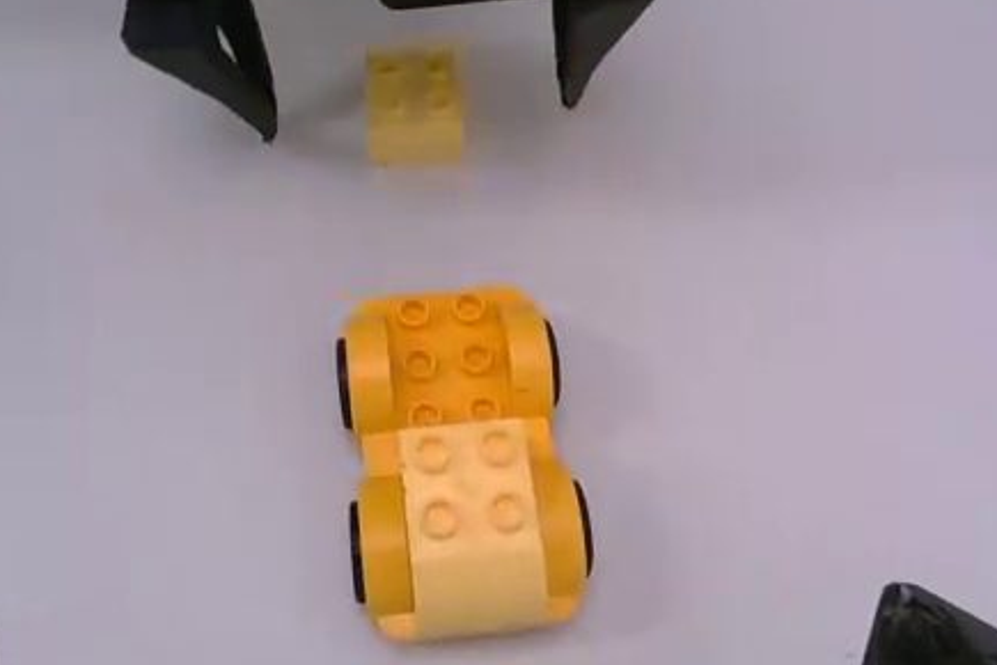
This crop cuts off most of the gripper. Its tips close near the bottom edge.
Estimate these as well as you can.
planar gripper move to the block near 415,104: 0.2 inches left, 0.2 inches up
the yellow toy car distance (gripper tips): 4.7 inches
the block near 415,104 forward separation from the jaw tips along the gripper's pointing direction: 8.9 inches
